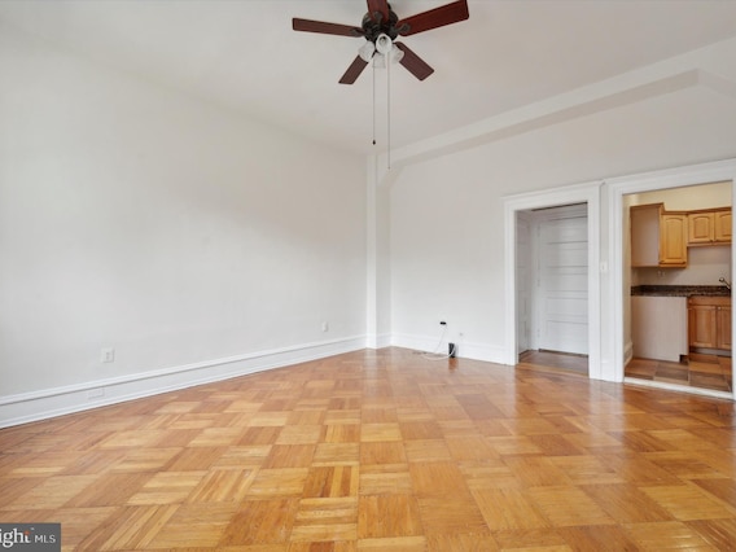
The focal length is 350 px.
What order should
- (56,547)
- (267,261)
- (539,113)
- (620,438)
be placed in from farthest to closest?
1. (267,261)
2. (539,113)
3. (620,438)
4. (56,547)

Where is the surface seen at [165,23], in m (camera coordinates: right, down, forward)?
(-1.50, -1.87, 2.66)

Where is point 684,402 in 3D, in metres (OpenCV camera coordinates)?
(2.78, 1.10, 2.88)

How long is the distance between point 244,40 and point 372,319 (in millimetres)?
3806

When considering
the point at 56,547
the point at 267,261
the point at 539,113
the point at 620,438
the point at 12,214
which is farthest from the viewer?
the point at 267,261

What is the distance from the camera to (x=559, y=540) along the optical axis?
1.39 m

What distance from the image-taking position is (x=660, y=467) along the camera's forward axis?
189 cm

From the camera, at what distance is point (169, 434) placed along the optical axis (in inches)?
100

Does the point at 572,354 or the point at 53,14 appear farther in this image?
the point at 572,354

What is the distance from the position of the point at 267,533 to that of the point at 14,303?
271 centimetres

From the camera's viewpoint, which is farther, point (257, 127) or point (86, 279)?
point (257, 127)

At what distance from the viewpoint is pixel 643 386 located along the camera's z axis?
3.30 meters

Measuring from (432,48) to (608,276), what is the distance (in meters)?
2.82

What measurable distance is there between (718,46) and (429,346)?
427 centimetres

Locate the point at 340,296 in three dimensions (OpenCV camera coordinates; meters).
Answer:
(-0.39, 0.29, 5.12)

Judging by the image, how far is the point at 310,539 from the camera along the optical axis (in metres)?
1.47

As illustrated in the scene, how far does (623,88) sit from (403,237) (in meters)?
3.20

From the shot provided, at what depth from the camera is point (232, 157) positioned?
13.1 ft

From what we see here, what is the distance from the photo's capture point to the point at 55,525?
1.63 meters

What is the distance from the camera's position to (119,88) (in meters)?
3.26

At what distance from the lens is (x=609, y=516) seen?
1.52 m

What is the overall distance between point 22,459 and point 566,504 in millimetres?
3146

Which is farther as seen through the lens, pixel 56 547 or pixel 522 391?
pixel 522 391
